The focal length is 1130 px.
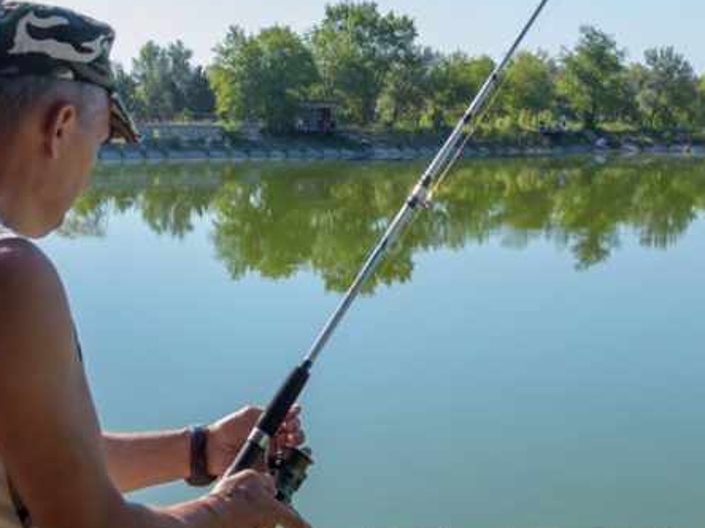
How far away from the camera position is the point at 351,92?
180ft

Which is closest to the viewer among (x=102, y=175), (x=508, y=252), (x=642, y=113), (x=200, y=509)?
(x=200, y=509)

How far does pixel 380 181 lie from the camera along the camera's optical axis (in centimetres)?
3195

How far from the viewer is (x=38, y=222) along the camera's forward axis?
131 cm

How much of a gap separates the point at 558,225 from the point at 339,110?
35.7 meters

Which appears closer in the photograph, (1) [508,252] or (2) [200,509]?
(2) [200,509]

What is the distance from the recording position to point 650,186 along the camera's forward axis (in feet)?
106

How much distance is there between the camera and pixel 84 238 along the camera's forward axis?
18329 mm

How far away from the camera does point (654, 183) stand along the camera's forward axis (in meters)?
33.8

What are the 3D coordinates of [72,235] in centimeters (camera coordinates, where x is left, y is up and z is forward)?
(467, 48, 1875)

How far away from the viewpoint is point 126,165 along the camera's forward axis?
38153 mm

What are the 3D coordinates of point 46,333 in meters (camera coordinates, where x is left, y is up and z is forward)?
(0.30, -0.07, 1.10)

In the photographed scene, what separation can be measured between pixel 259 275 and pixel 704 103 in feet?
180

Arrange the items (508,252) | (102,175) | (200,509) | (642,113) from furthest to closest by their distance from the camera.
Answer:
1. (642,113)
2. (102,175)
3. (508,252)
4. (200,509)

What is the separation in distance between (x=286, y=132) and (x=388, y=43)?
35.2 ft

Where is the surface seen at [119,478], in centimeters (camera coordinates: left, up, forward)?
(35, -32, 169)

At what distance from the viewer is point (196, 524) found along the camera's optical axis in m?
1.32

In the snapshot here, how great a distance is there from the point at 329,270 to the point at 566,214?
379 inches

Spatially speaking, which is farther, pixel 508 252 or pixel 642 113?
pixel 642 113

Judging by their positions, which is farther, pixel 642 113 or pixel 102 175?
pixel 642 113

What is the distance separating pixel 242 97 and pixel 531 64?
707 inches

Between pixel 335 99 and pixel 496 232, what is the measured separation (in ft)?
118

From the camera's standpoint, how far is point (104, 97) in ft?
4.42
